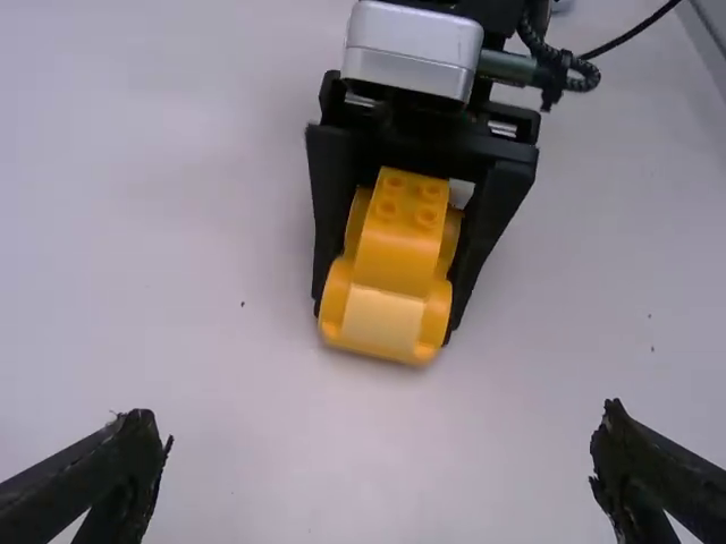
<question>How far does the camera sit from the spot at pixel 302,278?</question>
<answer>Approximately 23.1cm.</answer>
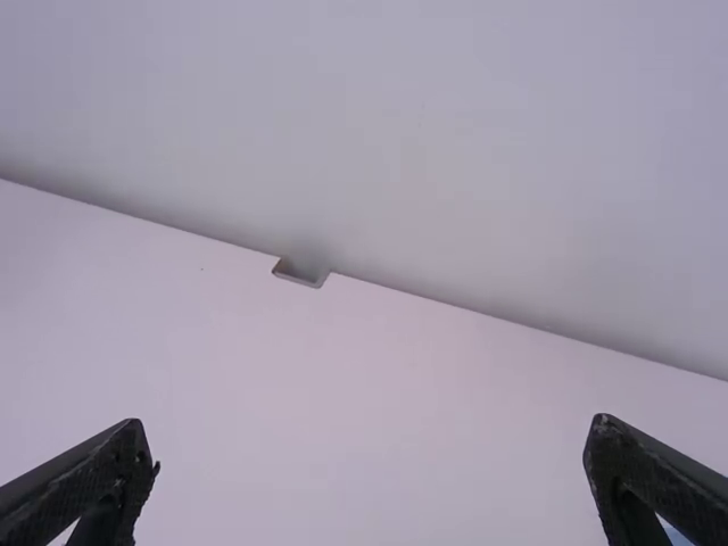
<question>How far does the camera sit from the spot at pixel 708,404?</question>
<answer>Approximately 42.6cm.</answer>
